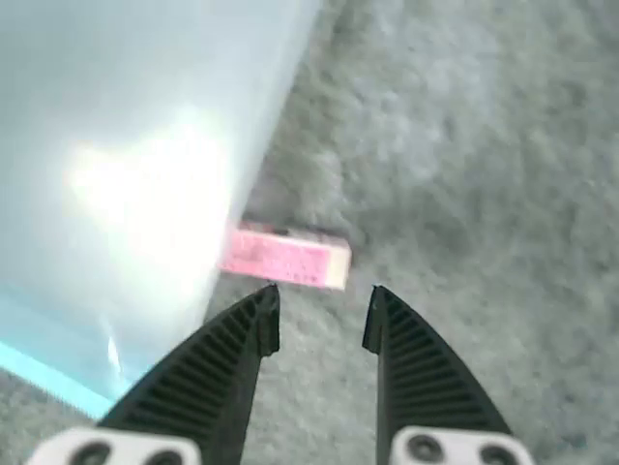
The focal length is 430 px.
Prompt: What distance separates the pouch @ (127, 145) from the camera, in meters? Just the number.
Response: 0.159

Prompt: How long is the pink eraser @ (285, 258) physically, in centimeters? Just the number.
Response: 4.7

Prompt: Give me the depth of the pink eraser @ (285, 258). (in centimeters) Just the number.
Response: 16.0

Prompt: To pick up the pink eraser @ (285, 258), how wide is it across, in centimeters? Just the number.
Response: 2.0

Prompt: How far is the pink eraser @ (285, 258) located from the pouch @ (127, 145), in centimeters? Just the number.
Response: 7.0

